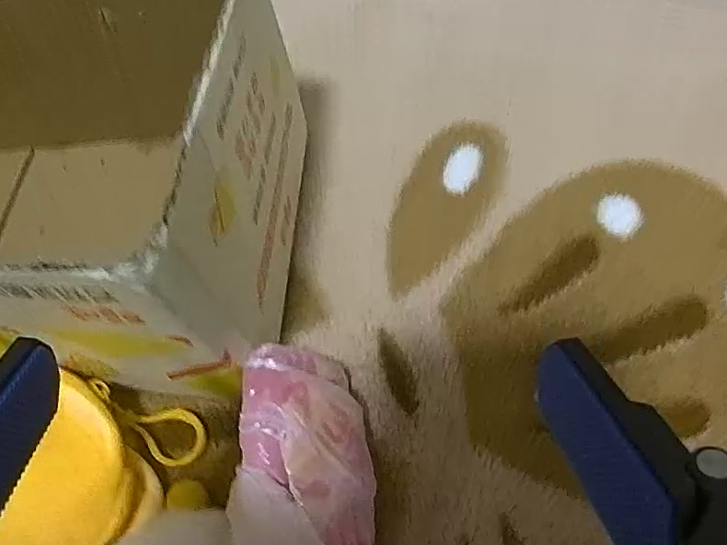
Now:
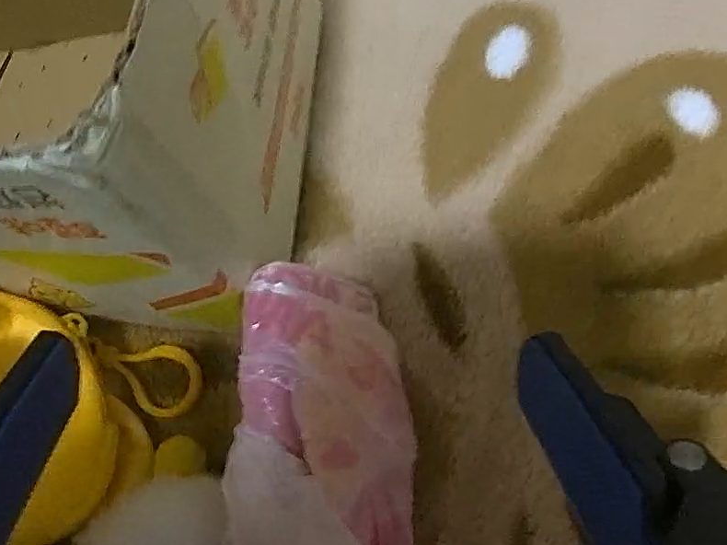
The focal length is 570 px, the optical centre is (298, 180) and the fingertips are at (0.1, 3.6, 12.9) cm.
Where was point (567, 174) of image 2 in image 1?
[506, 272]
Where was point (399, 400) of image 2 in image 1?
[364, 451]
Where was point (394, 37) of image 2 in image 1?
[367, 155]
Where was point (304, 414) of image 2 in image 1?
[290, 457]
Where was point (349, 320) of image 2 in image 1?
[325, 389]
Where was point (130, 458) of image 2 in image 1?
[144, 497]
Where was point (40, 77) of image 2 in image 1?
[63, 175]
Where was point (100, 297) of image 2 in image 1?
[124, 367]
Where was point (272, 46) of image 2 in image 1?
[267, 174]
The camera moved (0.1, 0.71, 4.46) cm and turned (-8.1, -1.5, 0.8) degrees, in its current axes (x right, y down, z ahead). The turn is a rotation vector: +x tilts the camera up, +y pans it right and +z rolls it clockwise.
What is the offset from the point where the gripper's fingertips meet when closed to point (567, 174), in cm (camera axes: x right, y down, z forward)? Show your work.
Same point in image 1: (506, 272)
Lens distortion: too large to triangulate
Depth ≈ 17.3 cm
Right of the camera ≈ 8.9 cm
Down from the camera ≈ -0.2 cm
Offset = (right, down, depth) - fingertips = (8.9, -0.2, 17.3) - (0.1, 3.6, 12.9) = (8.8, -3.8, 4.4) cm
Between the fingers? no
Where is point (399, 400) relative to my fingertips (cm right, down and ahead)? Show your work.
Same point in image 1: (364, 451)
Lens distortion: too large to triangulate
Depth ≈ 13.5 cm
Right of the camera ≈ 2.6 cm
Down from the camera ≈ 5.6 cm
Offset = (right, down, depth) - fingertips = (2.6, 5.6, 13.5) - (0.1, 3.6, 12.9) = (2.5, 2.0, 0.6) cm
Between the fingers? no
